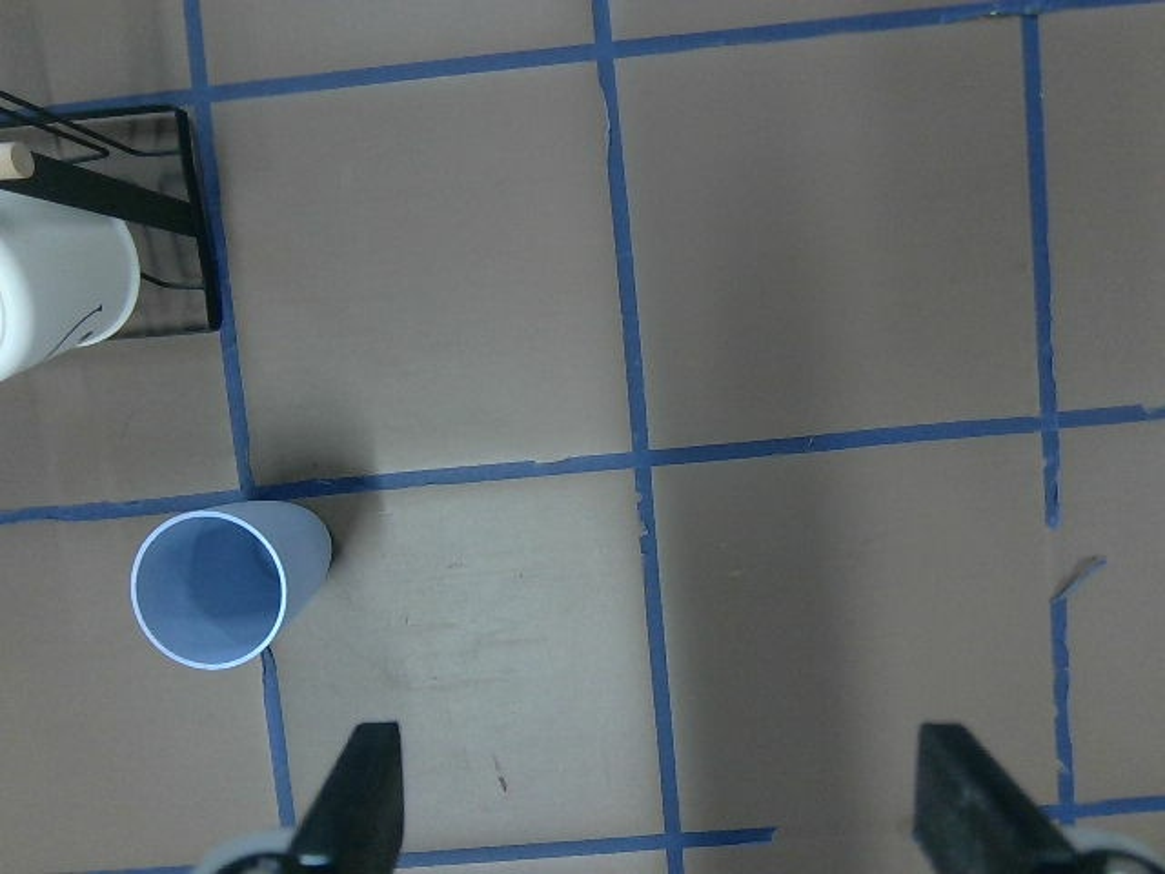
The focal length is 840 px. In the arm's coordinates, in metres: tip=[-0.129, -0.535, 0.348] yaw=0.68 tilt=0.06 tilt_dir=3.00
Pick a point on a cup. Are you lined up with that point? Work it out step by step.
Cup: pixel (224, 574)
Where the gripper would land: (632, 499)
Offset right in the picture ≈ -0.239 m
Offset up in the picture ≈ -0.040 m
Picture right, in the arm's axes = (cos(yaw), sin(yaw)) = (cos(0.68), sin(0.68)) = (0.778, 0.629)
Picture up, in the arm's axes = (-sin(yaw), cos(yaw)) = (-0.629, 0.778)
Move = offset right × picture right + offset up × picture up = -0.239 × (0.778, 0.629) + (-0.040) × (-0.629, 0.778) = (-0.161, -0.181) m
Goal = tip + move = (-0.129, -0.535) + (-0.161, -0.181) = (-0.290, -0.716) m
Distance to move = √((-0.161)² + (-0.181)²) = 0.242 m
Lined up (within 0.02 m)? 0.242 ≥ 0.02, so no
